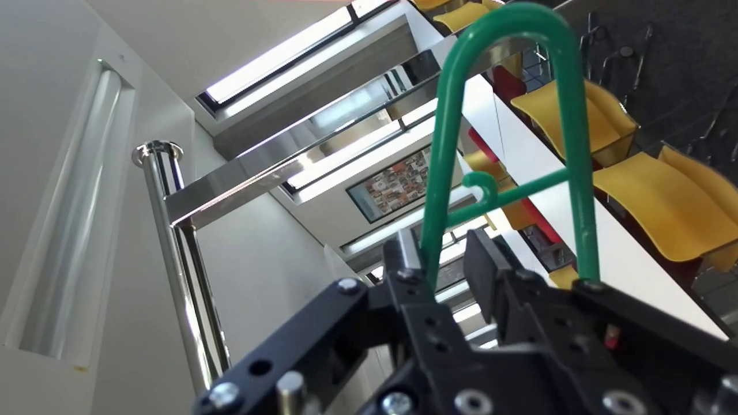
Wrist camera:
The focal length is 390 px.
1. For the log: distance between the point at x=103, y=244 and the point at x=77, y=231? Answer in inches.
approx. 3.4 inches
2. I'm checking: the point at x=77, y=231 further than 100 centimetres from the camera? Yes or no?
yes
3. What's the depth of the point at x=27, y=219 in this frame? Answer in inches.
approx. 47.0 inches
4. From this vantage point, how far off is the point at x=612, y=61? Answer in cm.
approx. 235.0 centimetres
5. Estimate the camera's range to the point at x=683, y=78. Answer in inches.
approx. 76.4 inches
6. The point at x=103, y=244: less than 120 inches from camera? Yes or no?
yes
